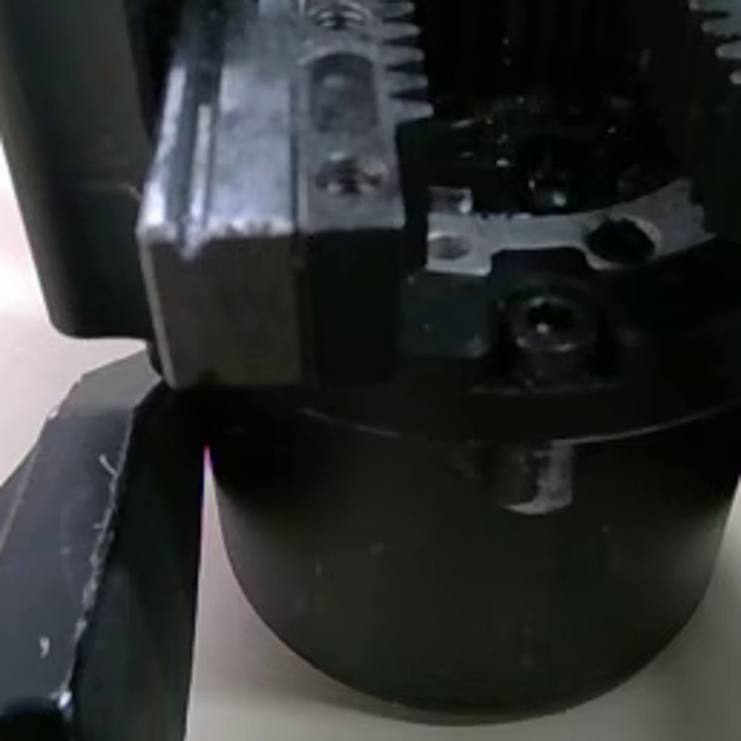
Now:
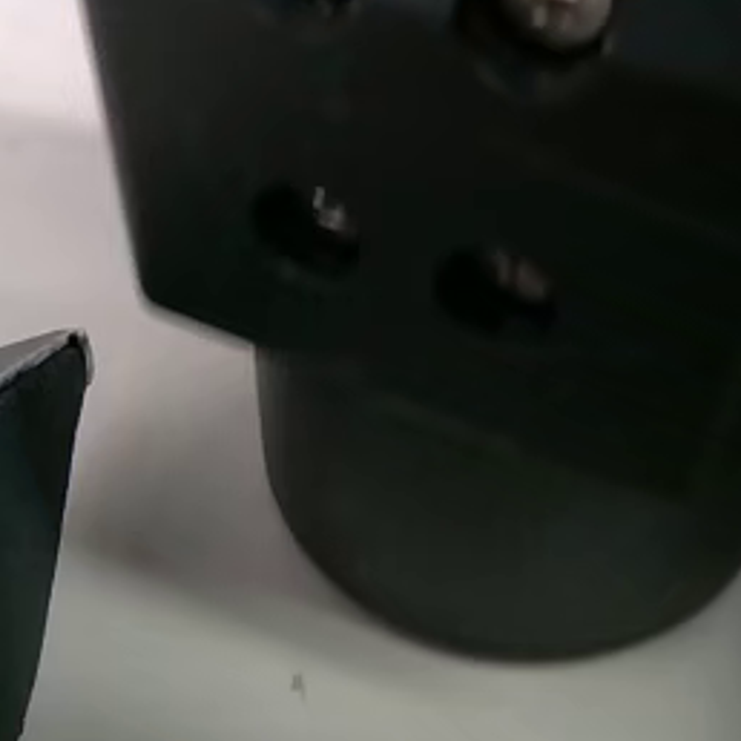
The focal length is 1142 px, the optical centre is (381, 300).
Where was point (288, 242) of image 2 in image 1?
moved
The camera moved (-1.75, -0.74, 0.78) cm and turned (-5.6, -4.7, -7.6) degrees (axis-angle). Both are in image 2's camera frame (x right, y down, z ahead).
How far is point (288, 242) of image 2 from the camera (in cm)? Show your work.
Match in image 1: it moved, so can't triangulate
Depth by eye ≈ 6.4 cm
